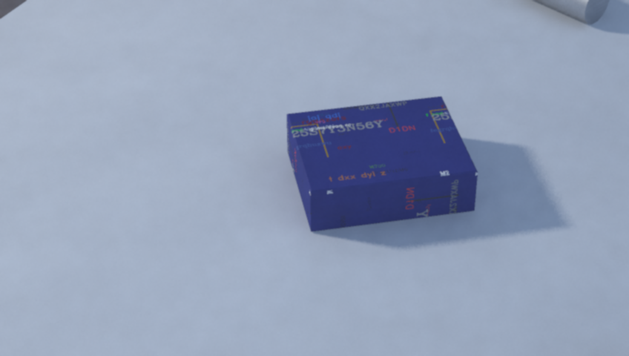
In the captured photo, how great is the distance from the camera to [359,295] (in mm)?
626

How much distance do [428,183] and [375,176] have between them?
0.089 feet

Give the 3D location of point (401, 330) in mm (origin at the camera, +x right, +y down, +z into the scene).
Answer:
(41, 71, 606)

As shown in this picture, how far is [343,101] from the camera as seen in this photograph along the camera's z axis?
757mm

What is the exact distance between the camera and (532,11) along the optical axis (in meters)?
0.836

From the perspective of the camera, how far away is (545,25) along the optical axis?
0.822 meters

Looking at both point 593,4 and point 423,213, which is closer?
point 423,213

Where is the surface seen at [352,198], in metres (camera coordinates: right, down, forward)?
(0.019, 0.010, 0.654)

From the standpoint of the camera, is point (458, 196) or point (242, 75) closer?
point (458, 196)

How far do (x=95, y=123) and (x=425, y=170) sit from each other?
201mm

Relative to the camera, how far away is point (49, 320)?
613 millimetres

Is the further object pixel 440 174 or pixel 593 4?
pixel 593 4

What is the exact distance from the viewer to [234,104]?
0.755 metres

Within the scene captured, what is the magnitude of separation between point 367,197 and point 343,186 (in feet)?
0.049

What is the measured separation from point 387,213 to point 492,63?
16.7cm

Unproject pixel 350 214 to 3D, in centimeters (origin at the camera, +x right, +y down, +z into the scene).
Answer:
(1.8, 1.9, 66.0)

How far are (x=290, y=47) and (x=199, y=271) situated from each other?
0.693 feet

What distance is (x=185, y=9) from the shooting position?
84.2 cm

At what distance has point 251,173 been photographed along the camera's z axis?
0.702 metres

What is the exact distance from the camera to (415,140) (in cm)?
68.0

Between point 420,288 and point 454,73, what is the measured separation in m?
0.192
